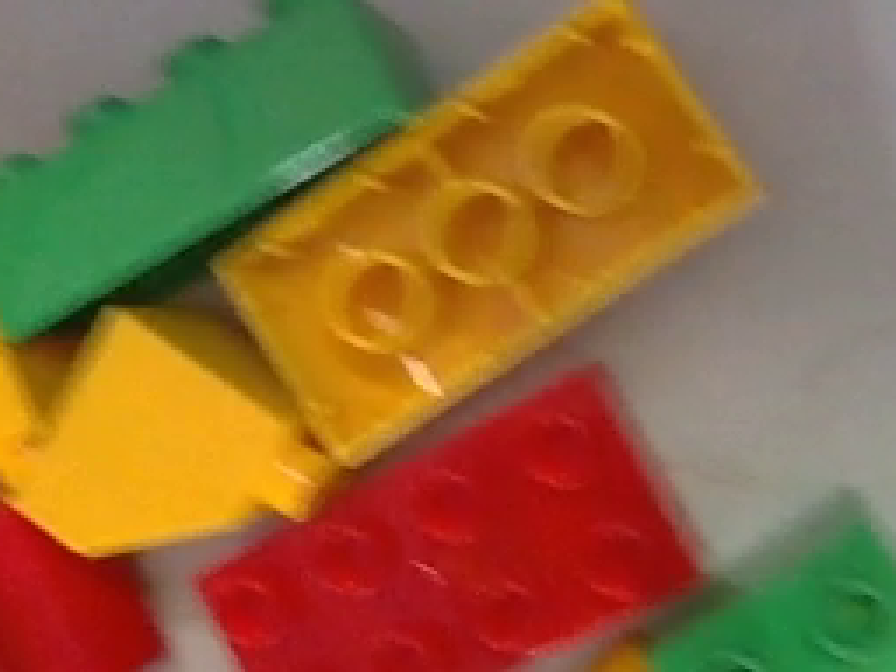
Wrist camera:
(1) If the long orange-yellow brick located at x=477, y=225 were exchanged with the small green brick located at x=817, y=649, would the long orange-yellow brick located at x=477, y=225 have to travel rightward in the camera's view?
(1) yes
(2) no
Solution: (1)
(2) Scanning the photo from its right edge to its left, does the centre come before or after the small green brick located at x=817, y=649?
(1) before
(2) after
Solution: (2)
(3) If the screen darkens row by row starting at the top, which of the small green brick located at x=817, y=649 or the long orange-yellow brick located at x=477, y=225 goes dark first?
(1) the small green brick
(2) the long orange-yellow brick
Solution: (2)
